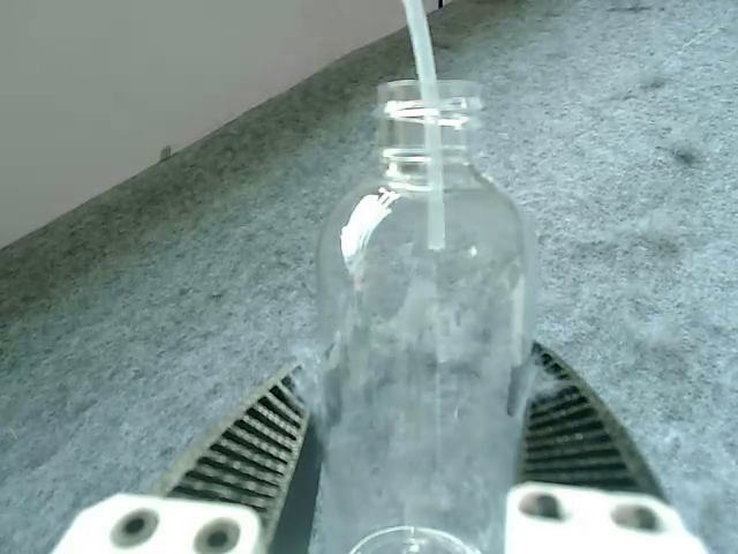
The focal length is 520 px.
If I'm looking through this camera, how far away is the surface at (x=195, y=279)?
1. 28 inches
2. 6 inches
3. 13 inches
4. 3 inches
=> 3.
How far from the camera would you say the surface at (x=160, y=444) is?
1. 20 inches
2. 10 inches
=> 2.
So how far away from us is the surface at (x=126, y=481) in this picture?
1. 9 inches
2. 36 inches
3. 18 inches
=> 1.
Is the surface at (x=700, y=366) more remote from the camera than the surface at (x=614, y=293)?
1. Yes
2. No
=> 2.
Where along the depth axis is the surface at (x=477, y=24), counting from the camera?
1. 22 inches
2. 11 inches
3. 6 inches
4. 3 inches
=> 1.
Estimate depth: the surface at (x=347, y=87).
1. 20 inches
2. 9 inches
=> 1.
